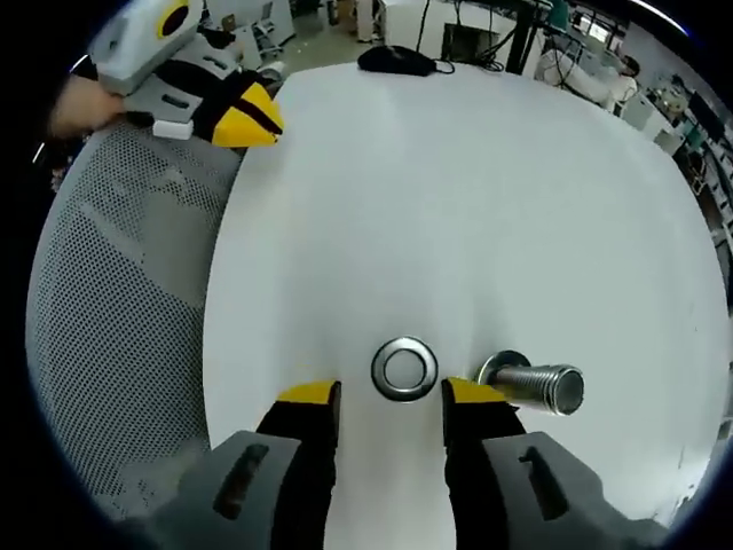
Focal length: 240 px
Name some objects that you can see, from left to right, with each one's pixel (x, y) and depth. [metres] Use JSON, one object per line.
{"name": "silver metal ring", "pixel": [430, 363], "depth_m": 0.126}
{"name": "silver metal bolt", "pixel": [557, 390], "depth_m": 0.059}

